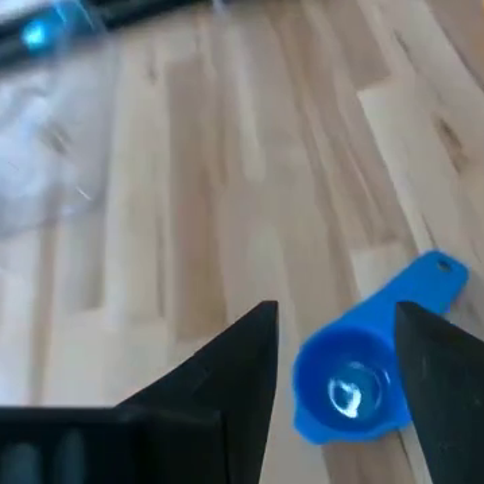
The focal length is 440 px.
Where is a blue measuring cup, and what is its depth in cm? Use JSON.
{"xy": [348, 395], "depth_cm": 23.1}
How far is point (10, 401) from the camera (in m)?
0.295
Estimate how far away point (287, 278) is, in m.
0.295
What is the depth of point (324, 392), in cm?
22.9
